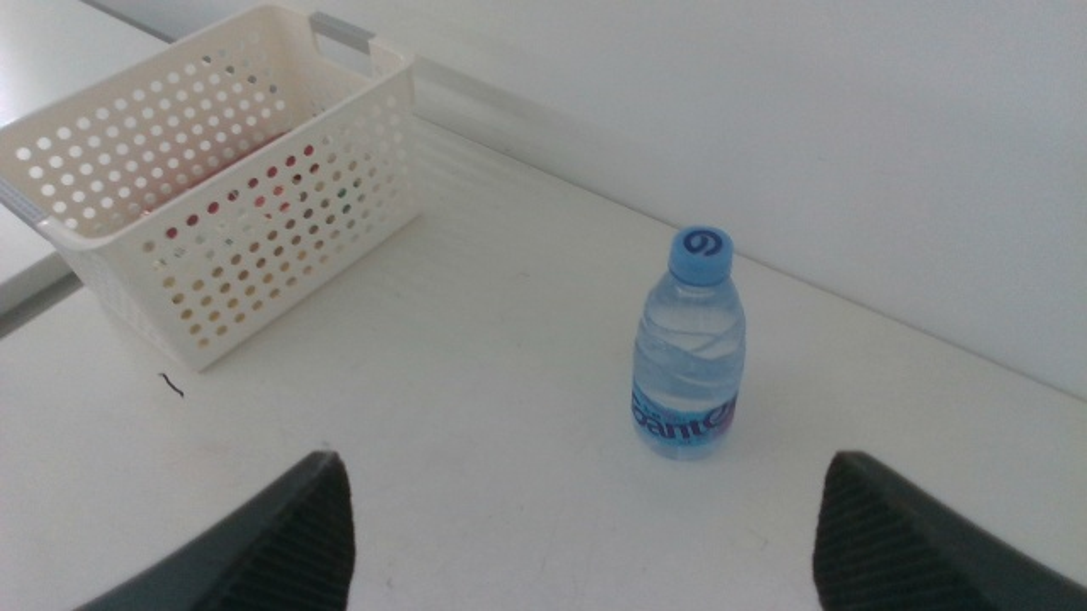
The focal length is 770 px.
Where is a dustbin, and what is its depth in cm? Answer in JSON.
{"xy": [223, 187], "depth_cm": 47.9}
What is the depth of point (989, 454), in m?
0.49
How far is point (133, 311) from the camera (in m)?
0.51
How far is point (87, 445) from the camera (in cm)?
52.3
